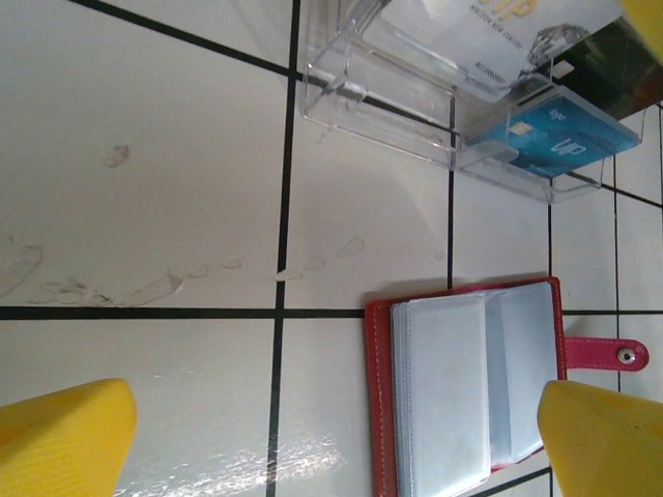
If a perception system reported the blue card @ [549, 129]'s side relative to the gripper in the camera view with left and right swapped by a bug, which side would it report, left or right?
left
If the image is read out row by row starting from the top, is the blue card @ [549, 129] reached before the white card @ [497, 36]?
no
